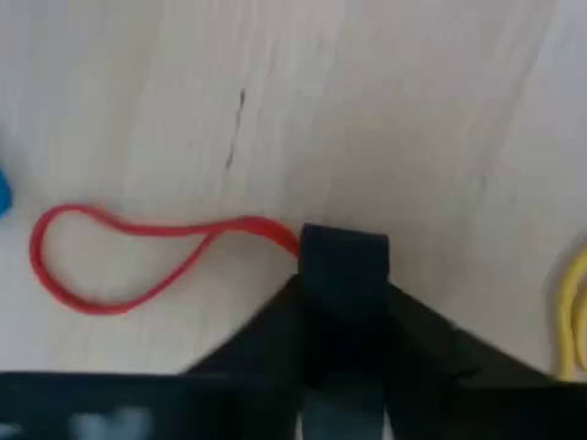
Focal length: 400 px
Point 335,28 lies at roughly 9 centimeters from the camera.
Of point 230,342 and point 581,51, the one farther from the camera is point 581,51.
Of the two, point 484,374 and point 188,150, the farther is point 188,150.
